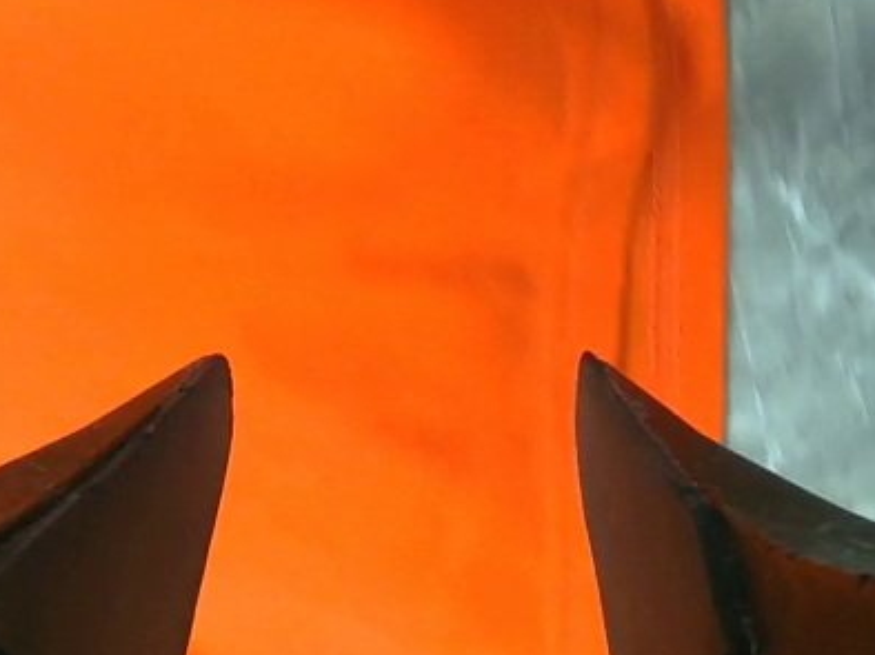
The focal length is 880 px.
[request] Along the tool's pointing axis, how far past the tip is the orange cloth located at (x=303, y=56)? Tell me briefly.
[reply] 98 millimeters or so.
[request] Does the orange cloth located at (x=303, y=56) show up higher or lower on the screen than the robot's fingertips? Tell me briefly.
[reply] In the picture, the orange cloth located at (x=303, y=56) appears higher than the robot's fingertips.
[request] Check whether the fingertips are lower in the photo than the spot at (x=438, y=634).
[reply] No.
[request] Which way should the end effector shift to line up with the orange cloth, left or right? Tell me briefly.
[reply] Left, no doubt.
